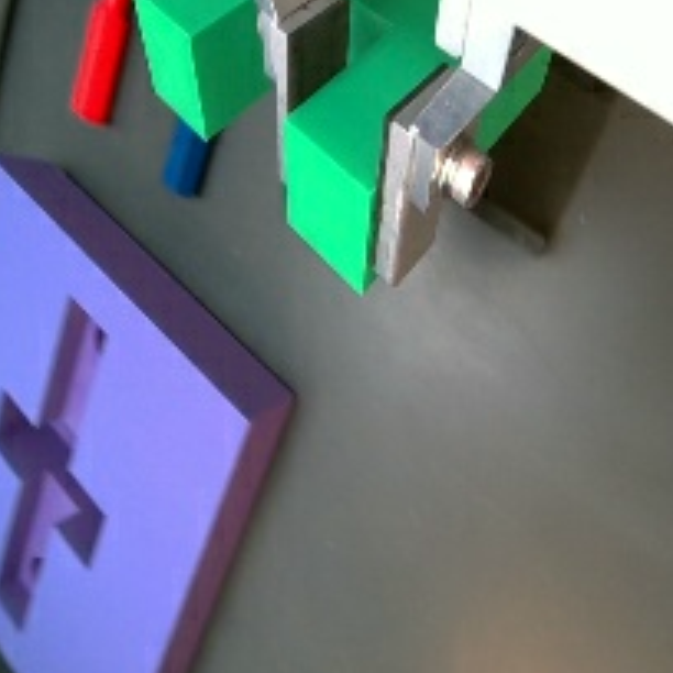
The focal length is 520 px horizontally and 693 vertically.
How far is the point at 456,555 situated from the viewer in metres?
0.282

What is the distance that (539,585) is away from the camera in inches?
10.48

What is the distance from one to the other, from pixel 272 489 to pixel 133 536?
8.3 cm

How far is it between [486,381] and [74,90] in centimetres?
31.9

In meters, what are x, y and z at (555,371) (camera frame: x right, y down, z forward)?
(0.106, 0.012, 0.254)

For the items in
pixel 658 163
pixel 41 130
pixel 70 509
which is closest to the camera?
pixel 658 163

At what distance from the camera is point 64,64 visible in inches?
14.20

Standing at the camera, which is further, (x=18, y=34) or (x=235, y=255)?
(x=18, y=34)

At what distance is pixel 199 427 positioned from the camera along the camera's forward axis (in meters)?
0.274

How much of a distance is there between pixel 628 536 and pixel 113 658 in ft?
0.961

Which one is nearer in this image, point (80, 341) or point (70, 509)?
point (80, 341)

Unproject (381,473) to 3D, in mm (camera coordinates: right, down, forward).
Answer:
(25, 57, 294)

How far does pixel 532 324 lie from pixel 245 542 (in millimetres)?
203

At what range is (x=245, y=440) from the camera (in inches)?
10.52

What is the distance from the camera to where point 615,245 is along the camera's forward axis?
239mm

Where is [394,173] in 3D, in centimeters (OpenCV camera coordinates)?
(1.3, -2.8, 11.9)

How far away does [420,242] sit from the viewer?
137 millimetres

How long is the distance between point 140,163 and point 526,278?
0.251m

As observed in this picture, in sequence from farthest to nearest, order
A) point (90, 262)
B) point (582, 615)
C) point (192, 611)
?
point (192, 611) > point (90, 262) > point (582, 615)

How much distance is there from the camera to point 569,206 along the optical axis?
244mm

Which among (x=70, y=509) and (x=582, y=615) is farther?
(x=70, y=509)

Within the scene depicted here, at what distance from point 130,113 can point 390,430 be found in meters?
0.234

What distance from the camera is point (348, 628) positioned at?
1.021 ft
